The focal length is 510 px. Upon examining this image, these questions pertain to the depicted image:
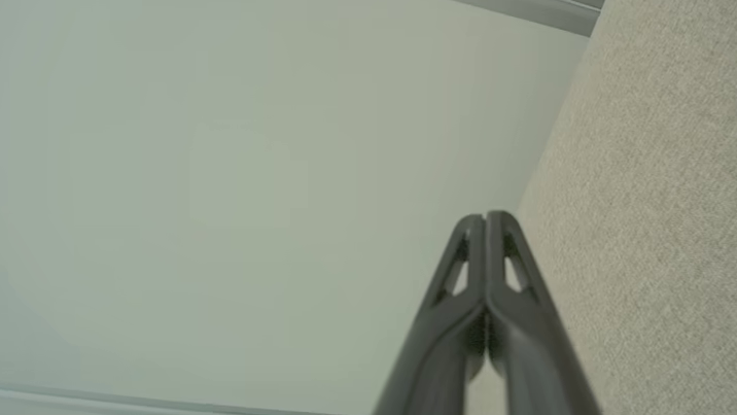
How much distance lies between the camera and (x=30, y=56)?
78.2cm

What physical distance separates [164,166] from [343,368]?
544mm

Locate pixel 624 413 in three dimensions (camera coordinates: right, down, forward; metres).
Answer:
(0.122, 0.100, 0.228)

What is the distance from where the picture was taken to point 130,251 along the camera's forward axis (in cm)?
96.3

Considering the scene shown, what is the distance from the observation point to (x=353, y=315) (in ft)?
3.35

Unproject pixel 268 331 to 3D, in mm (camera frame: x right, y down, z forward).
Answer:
(-190, 242, 1057)

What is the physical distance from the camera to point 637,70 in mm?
268

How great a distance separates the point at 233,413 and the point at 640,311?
1131mm

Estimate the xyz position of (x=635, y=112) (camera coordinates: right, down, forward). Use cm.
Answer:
(15.0, -5.3, 26.1)

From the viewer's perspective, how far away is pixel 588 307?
278 mm

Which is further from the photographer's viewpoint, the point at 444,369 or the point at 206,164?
the point at 206,164

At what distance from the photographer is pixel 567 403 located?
0.06 metres

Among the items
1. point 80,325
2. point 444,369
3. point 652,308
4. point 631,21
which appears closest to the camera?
point 444,369

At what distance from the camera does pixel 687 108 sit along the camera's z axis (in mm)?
214

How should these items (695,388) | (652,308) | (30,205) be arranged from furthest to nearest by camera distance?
(30,205) → (652,308) → (695,388)

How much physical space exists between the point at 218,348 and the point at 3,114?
545 mm

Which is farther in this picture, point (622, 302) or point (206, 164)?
point (206, 164)

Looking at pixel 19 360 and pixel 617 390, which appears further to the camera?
pixel 19 360

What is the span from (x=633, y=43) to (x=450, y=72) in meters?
0.46

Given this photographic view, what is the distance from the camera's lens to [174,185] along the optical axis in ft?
2.89

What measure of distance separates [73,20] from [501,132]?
61.6 cm

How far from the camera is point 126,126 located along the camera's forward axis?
828 mm

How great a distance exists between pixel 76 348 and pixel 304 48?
0.79 metres
